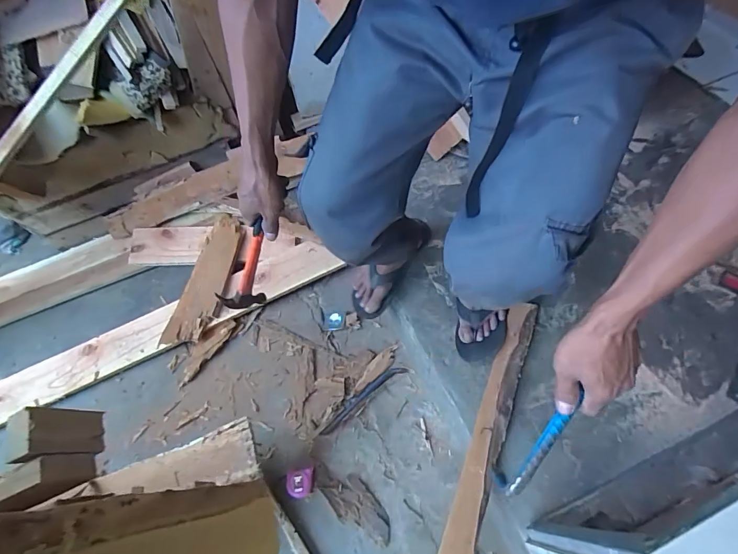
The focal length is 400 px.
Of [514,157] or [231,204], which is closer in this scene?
[514,157]

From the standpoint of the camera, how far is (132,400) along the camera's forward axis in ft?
3.422

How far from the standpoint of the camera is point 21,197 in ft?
3.333

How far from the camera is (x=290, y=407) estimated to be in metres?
0.996

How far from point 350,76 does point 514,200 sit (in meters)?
0.266

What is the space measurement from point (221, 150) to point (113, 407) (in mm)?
780

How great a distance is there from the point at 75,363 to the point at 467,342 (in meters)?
1.029

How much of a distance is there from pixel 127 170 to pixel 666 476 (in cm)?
146.2

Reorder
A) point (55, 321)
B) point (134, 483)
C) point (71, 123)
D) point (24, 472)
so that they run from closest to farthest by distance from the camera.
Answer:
1. point (24, 472)
2. point (134, 483)
3. point (71, 123)
4. point (55, 321)

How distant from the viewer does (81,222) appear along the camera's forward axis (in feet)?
4.100

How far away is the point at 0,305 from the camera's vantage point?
1182mm

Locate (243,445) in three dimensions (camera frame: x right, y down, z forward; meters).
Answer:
(-0.254, 0.341, 0.809)

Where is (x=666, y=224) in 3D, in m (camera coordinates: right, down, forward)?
(0.264, -0.046, 0.356)

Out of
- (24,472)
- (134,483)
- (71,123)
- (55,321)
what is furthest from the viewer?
(55,321)

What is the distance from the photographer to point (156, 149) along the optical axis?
114.2cm

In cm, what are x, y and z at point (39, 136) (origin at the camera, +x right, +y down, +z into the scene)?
(-84.5, -35.9, 102.6)

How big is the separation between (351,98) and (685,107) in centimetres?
118.2

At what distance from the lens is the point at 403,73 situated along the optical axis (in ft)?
1.578

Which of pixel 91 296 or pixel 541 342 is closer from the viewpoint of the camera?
pixel 541 342

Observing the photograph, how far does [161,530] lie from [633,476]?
0.798 m

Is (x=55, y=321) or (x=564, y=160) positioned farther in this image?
(x=55, y=321)

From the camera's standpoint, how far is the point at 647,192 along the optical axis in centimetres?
106.3

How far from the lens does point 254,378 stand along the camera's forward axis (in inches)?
40.95
